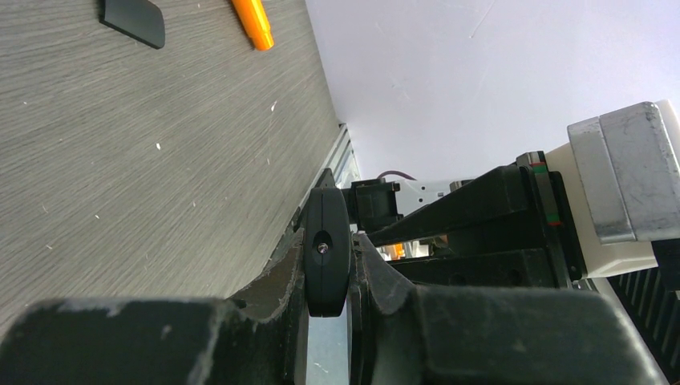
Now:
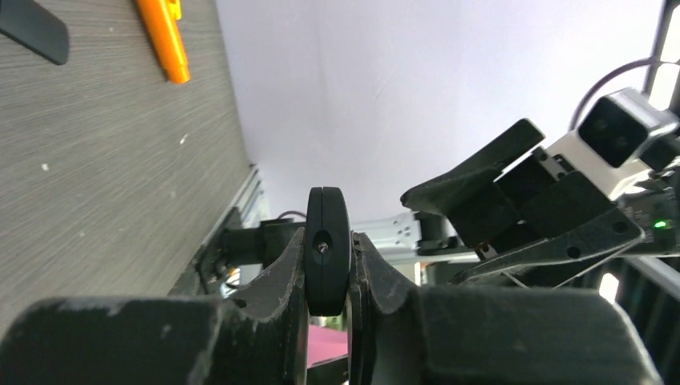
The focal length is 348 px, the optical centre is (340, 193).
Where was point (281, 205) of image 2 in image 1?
[374, 164]
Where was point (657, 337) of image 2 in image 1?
out of view
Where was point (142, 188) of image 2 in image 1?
[240, 158]
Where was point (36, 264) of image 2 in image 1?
[161, 232]
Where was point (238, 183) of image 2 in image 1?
[329, 144]
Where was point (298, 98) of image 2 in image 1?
[384, 48]
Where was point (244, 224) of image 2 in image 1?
[337, 185]
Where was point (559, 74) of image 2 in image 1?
out of view
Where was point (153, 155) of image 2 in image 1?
[247, 124]
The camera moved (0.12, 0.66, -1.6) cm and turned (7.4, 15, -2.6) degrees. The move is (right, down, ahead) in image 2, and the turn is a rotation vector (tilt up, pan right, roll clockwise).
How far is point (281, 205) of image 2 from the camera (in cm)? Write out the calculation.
Same point in image 1: (374, 164)
Lens distortion: small
Corrected for the turn = (374, 164) rotated by (-7.4, -15, 2.6) degrees = (282, 209)
Disparity in y = 209 - 205 = 4 px, too small to triangulate
Estimated depth: about 89.7 cm
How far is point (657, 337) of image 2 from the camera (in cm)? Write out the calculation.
Same point in image 1: out of view, so can't triangulate
Estimated depth: about 217.8 cm
